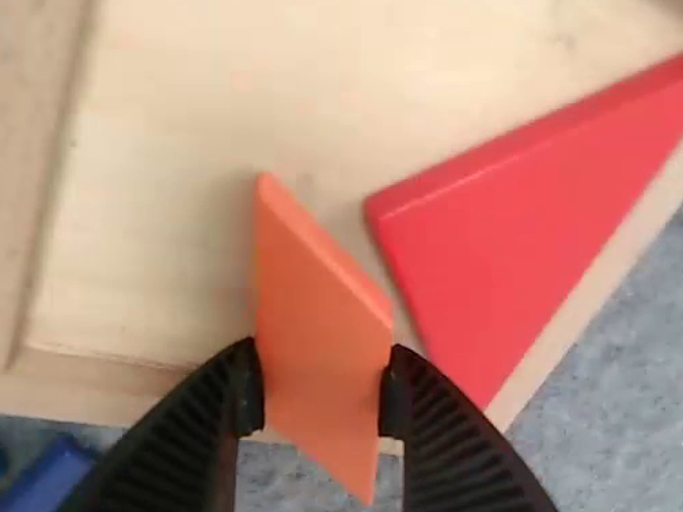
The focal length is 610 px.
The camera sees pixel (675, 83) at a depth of 12.0 centimeters.
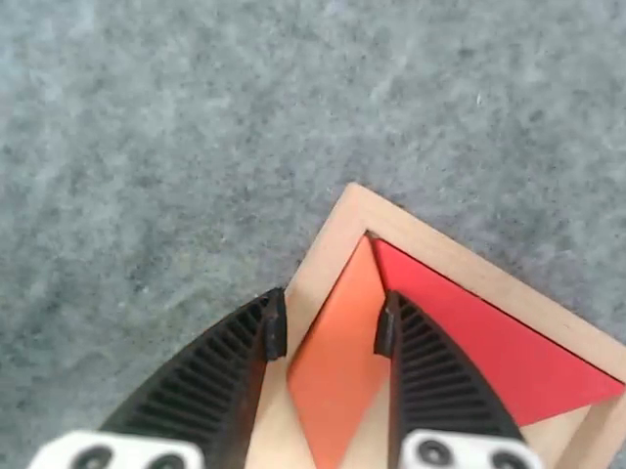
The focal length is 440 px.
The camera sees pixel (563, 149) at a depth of 14.0 centimeters.
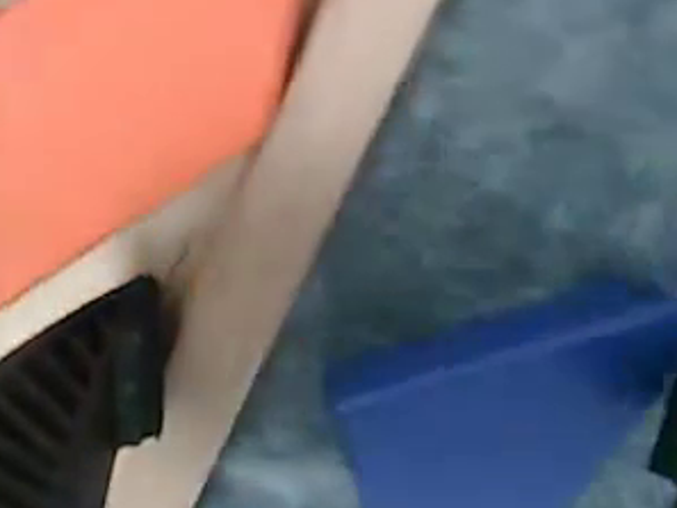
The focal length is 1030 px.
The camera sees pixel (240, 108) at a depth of 10.9 centimeters.
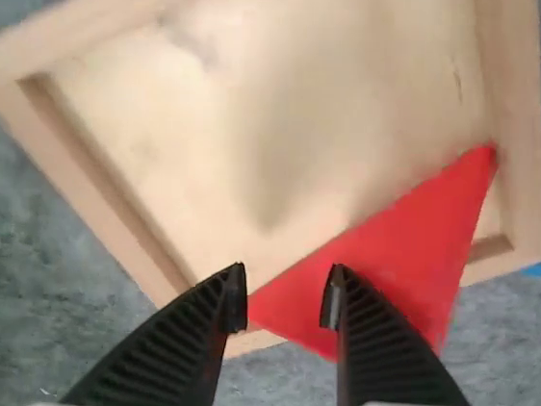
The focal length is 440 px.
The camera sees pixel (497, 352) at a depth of 17.3 centimeters.
